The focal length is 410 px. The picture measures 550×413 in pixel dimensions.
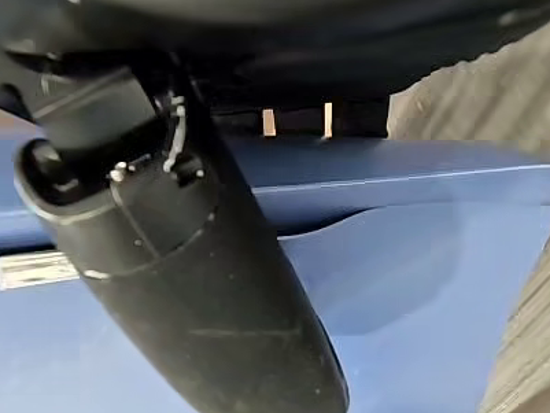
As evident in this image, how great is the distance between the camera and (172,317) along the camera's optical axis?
0.064 meters

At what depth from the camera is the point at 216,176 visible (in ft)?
0.202

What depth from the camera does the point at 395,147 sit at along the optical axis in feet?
0.372

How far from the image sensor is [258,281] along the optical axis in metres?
0.068

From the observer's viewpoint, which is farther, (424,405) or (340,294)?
(424,405)

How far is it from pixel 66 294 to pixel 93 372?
2.8 cm

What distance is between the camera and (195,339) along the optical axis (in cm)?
6.7

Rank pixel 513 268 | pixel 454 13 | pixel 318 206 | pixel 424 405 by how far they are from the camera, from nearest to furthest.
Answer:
pixel 454 13 < pixel 318 206 < pixel 513 268 < pixel 424 405

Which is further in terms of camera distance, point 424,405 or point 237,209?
point 424,405

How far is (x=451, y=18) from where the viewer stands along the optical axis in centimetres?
5.6

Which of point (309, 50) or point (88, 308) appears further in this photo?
point (88, 308)

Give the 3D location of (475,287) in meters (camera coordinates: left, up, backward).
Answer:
(-0.062, -0.025, -0.132)

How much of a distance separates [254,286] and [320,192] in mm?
39

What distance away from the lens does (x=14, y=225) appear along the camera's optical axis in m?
0.077

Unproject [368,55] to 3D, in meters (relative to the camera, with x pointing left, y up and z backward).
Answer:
(-0.014, 0.023, -0.066)

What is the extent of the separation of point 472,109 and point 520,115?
63mm

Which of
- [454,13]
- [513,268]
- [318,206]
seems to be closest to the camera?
[454,13]

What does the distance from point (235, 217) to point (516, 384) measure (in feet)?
2.663

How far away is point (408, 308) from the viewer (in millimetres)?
128

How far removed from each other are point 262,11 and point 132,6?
0.052 ft

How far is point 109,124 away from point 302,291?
4.5 centimetres

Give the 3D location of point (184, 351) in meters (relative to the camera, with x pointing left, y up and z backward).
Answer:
(0.015, -0.024, -0.068)

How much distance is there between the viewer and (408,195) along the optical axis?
0.110 m
